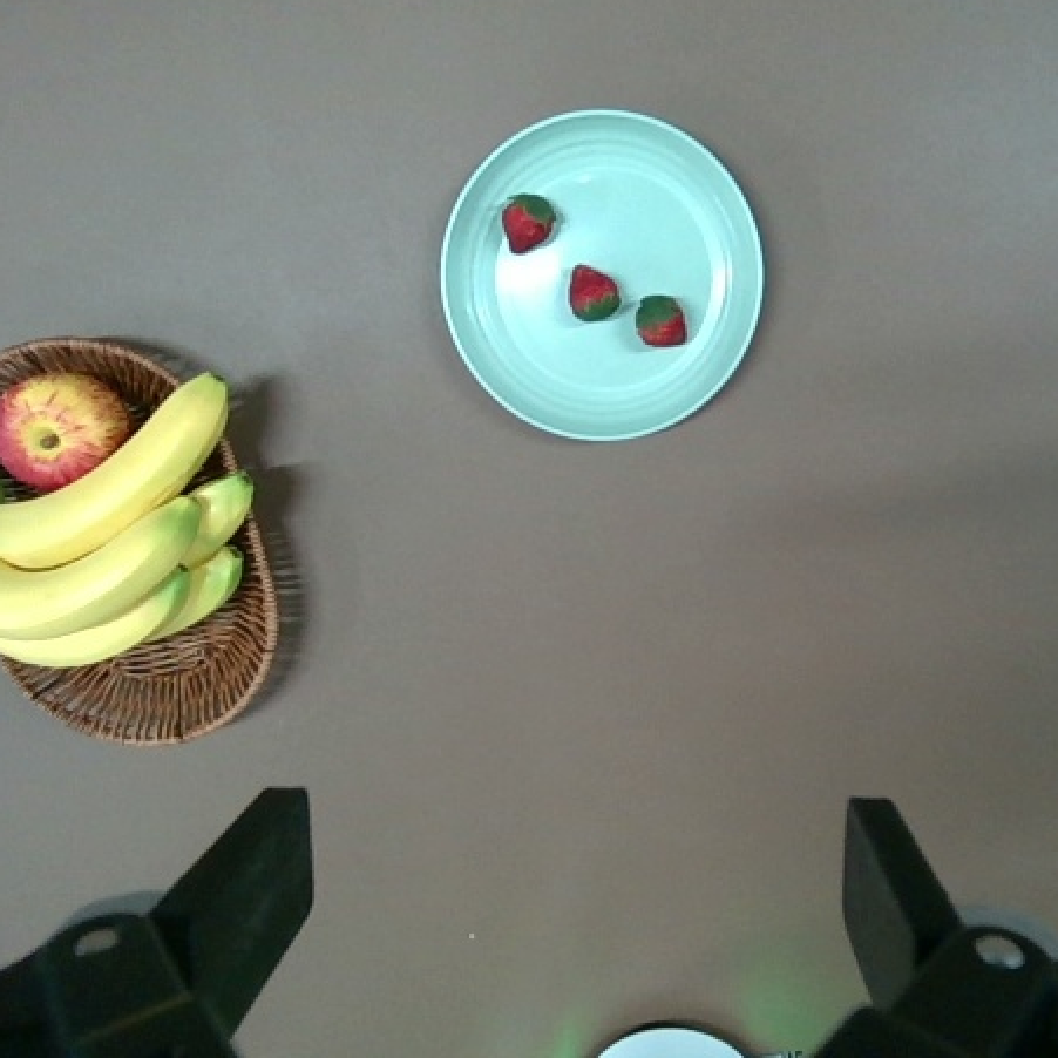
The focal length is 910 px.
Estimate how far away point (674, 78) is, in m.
0.56
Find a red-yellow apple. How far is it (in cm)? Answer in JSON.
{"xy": [57, 425], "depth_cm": 54.0}
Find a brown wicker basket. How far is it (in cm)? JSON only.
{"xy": [163, 688], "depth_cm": 63.2}
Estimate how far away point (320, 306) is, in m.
0.59
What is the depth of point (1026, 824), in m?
0.66
